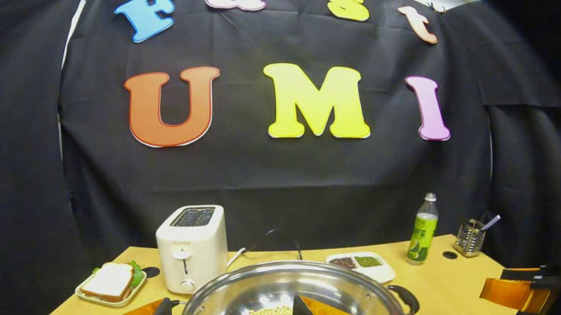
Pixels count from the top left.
<question>The spot at 420,93 — depth (metres)? Digits only.</question>
<answer>0.78</answer>
<question>Looking at this photo, is the spot at 120,255 farther from the camera than the spot at 204,88?</question>
<answer>no</answer>
<question>What distance separates the spot at 280,288 from the camera (metres)? Digits only.</question>
<answer>0.32</answer>
<question>What's the depth of the spot at 234,69 in this frame (metres)? Digits only.</question>
<answer>0.71</answer>
